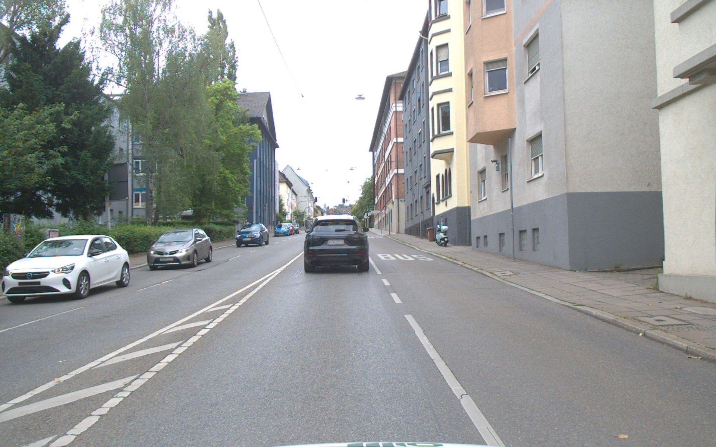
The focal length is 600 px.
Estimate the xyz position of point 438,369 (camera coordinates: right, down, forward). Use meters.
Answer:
(0.81, 1.56, 6.55)

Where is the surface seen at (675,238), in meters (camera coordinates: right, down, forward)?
(6.10, 0.36, 11.78)

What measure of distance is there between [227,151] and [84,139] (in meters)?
28.0

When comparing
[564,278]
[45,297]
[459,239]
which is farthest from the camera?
[459,239]

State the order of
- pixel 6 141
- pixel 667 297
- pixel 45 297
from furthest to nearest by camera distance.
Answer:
pixel 6 141
pixel 45 297
pixel 667 297

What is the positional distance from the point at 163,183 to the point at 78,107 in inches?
551

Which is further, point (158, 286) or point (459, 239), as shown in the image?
point (459, 239)

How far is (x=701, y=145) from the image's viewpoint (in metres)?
10.8

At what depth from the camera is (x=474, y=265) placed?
20291 mm

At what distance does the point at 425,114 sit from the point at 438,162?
6.03 meters

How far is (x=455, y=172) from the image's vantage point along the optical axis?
34.8 m

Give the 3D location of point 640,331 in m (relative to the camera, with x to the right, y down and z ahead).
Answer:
(3.93, 1.51, 8.55)

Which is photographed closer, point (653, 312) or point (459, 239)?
point (653, 312)

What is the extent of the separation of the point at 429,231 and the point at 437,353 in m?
34.4

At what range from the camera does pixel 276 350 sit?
7.58 meters

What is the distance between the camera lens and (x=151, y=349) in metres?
7.69

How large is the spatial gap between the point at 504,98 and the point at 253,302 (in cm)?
1373

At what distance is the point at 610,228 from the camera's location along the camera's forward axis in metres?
17.0

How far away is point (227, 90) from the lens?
1976 inches

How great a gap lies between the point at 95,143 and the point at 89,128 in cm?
94

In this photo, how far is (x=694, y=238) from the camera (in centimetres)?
1114

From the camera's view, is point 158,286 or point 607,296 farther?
point 158,286

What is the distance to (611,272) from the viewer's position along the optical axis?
16.5 metres
